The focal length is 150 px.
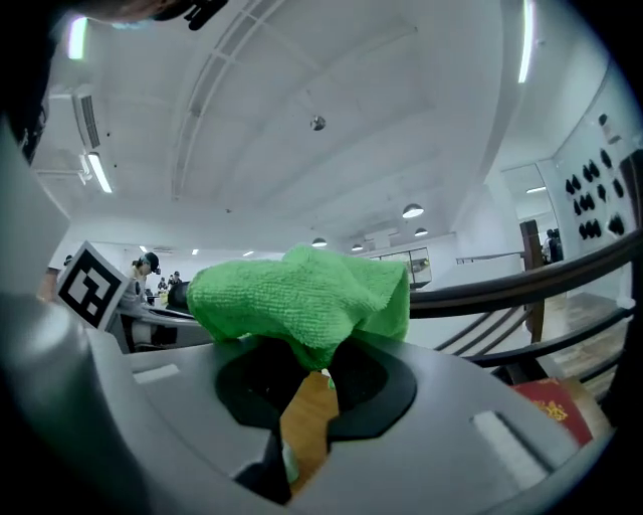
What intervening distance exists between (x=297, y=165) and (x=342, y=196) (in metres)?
1.70

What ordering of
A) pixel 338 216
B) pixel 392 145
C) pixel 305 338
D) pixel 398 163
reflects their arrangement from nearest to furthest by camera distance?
1. pixel 305 338
2. pixel 392 145
3. pixel 398 163
4. pixel 338 216

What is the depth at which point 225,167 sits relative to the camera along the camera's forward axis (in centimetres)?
272.6

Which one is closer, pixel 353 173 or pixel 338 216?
pixel 353 173

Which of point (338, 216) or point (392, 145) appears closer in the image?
point (392, 145)

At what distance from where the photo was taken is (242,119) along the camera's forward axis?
1840 mm

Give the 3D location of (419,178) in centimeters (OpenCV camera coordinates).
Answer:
(270.0, -201.0, 354.7)

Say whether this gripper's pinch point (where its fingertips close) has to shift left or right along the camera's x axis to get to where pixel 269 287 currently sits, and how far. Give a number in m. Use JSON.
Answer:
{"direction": "left", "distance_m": 0.019}

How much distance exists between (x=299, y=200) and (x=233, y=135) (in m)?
2.52

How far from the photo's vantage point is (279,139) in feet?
7.87

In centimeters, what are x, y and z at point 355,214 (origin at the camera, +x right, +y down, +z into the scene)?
(117.0, -128.4, 521.1)

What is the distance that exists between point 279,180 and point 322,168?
1.08 m

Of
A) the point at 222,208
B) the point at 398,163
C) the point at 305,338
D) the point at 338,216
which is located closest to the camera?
the point at 305,338

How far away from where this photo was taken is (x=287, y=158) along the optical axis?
9.456 ft

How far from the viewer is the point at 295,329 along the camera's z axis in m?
0.07

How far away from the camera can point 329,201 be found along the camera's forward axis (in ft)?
14.88

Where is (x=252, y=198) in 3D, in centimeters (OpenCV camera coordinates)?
(-195.6, -147.6, 393.1)

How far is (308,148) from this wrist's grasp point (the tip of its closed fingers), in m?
3.36

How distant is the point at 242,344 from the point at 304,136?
322.7cm

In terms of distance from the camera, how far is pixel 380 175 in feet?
11.63

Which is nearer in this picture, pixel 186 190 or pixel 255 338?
pixel 255 338

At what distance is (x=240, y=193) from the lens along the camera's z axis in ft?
11.94

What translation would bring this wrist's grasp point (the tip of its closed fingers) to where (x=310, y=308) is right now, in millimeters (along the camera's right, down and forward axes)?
(2, -25, -36)

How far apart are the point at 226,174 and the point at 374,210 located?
15.280 feet

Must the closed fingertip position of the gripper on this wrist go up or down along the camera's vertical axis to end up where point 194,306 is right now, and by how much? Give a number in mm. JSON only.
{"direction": "up", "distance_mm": 23}

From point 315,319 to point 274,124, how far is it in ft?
10.16

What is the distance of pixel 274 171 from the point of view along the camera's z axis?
10.408 feet
